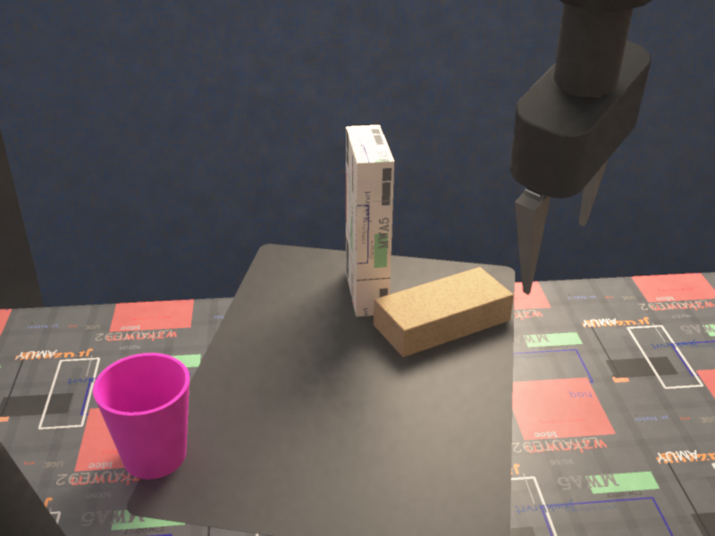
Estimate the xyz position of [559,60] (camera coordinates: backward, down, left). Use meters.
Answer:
(-0.540, -0.137, -0.133)

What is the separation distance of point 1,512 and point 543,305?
0.788 m

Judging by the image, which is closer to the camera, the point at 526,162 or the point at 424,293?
the point at 526,162

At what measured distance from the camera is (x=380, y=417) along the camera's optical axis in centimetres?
73.8

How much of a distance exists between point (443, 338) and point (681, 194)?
0.657 m

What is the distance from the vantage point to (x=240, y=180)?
1201 millimetres

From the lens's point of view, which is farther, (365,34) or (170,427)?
(365,34)

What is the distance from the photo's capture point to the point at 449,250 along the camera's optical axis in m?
1.305

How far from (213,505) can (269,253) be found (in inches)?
14.96

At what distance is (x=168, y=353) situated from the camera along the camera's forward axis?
814 mm

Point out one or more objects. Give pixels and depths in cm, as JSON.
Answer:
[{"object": "box", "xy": [441, 311], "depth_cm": 81.8}]

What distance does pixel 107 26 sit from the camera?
1063 mm

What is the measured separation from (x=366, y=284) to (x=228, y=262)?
0.480 metres

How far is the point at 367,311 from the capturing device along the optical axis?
33.99 inches

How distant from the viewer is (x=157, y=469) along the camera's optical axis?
0.669 m

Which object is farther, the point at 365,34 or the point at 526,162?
the point at 365,34

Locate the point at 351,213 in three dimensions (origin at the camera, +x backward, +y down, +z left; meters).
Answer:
(-0.840, -0.056, 0.006)

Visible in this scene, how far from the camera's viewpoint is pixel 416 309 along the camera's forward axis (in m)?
0.820
